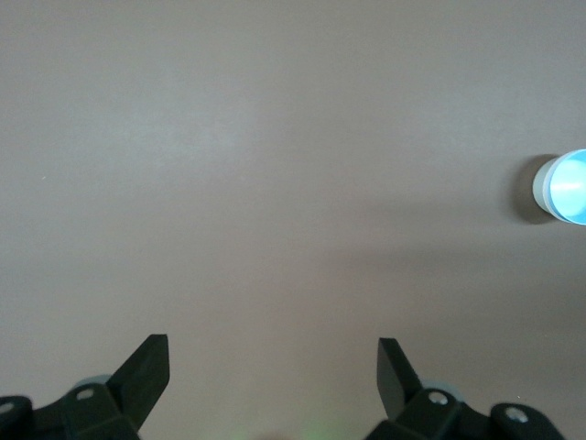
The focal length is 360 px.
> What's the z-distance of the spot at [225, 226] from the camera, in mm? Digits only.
625
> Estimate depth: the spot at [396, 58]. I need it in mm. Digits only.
581
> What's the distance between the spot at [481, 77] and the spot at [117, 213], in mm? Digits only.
662
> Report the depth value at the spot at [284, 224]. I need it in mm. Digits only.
624
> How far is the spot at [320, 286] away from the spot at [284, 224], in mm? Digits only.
130
